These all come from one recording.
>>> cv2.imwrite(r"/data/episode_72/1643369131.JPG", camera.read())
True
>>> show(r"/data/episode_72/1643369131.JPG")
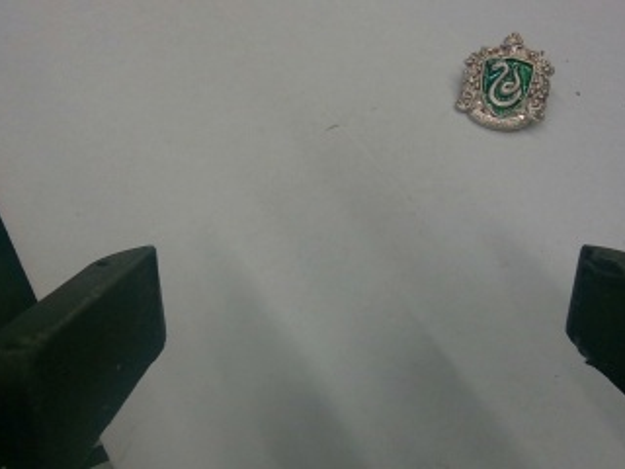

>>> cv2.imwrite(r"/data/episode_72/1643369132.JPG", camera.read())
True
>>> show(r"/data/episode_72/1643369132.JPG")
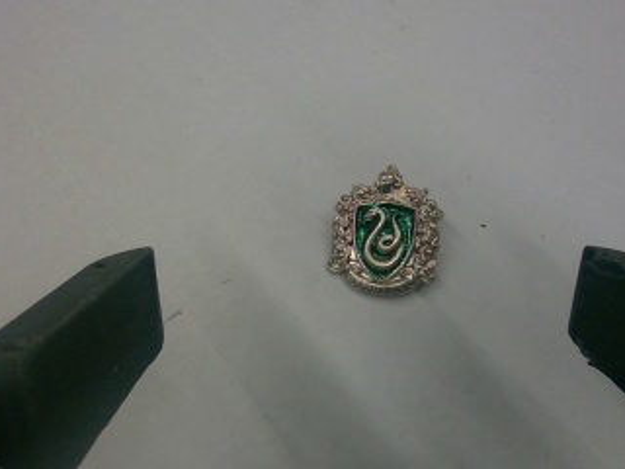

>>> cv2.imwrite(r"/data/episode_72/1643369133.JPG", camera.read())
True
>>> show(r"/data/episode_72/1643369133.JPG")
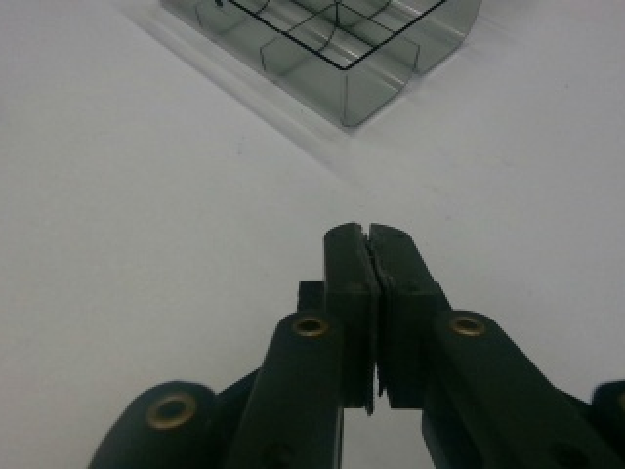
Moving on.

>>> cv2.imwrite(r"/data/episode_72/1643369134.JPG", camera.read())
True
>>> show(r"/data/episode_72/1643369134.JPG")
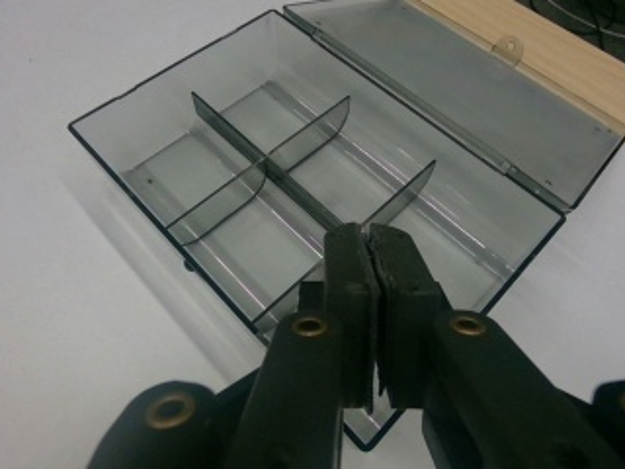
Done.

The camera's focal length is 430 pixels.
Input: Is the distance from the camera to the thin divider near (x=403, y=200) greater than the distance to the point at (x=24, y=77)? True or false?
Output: False.
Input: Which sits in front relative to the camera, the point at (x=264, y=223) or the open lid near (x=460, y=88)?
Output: The point at (x=264, y=223).
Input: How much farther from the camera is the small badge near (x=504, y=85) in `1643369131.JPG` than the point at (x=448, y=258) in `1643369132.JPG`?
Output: 1.1 inches.
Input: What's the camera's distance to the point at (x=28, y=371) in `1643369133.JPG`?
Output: Roughly 6.7 inches.
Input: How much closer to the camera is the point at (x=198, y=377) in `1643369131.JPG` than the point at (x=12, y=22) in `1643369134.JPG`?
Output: 6.5 inches.
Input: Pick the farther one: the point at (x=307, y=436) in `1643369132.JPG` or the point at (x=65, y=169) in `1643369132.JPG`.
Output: The point at (x=65, y=169) in `1643369132.JPG`.
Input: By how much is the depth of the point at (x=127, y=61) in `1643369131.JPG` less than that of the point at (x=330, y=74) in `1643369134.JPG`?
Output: 2.5 inches.
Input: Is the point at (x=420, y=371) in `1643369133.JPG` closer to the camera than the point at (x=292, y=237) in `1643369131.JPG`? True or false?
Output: True.
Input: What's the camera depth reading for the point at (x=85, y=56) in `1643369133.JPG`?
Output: Roughly 10.8 inches.
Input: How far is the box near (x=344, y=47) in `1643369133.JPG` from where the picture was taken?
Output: Roughly 10.2 inches.
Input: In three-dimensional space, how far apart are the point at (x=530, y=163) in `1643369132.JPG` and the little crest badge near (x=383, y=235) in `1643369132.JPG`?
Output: Roughly 2.5 inches.
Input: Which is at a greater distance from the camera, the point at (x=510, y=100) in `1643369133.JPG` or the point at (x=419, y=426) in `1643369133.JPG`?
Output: The point at (x=510, y=100) in `1643369133.JPG`.
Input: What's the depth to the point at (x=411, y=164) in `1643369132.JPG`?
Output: Roughly 5.9 inches.
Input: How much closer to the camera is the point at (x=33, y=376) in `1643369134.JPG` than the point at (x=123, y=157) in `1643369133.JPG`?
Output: 1.7 inches.
